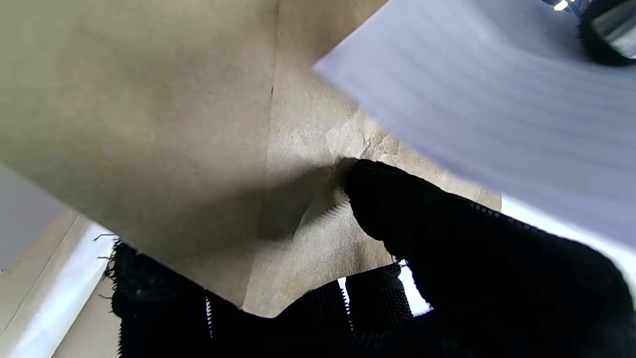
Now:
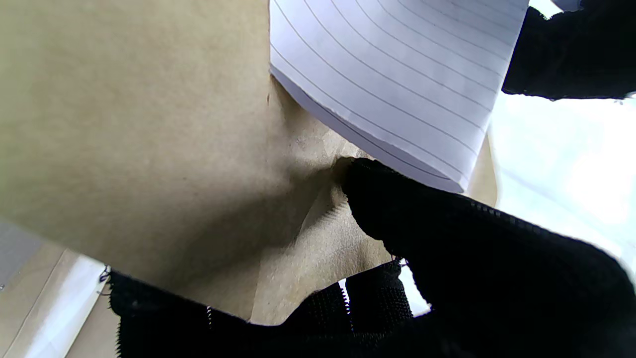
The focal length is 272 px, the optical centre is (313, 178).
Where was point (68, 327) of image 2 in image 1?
[64, 315]
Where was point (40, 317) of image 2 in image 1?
[36, 304]
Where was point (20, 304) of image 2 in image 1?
[16, 289]
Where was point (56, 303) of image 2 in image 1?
[53, 290]
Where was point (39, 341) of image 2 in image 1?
[34, 328]
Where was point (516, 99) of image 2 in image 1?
hidden
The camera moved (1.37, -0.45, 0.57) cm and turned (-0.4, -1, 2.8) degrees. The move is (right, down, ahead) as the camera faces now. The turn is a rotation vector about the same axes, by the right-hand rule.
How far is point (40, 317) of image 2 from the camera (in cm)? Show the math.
Same point in image 1: (36, 304)
Lens distortion: small
With the camera's turn undone = (36, 304) rotated by (0.4, 1, -2.8) degrees = (53, 313)
Shift in x = 53 - 40 = 13 px
Pixels from centre = 53 - 313 = -260 px
Depth = (focal length · move right - pixels from centre · move ahead) / shift = (272 · 1.37 - (-260) · 0.57) / 13 = (372.64 - (-148.2)) / 13 = 520.84 / 13 = 40.1 cm
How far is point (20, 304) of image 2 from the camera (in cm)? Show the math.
Same point in image 1: (16, 289)
Lens distortion: too large to triangulate
Depth by eye ≈ 39.5 cm
